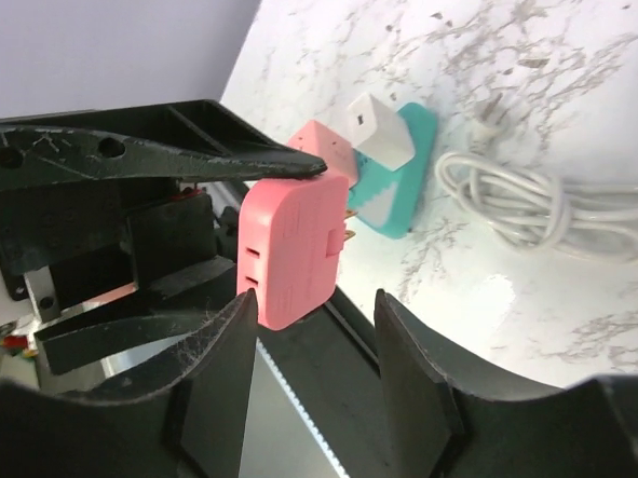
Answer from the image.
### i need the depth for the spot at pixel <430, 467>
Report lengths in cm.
7.4 cm

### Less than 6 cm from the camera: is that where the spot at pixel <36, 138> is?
No

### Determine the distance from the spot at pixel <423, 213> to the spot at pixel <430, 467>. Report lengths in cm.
37.7 cm

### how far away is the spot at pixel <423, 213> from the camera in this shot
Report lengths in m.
0.434 m

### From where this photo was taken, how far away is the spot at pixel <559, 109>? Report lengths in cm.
35.2 cm

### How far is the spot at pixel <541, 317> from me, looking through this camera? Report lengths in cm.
34.7 cm

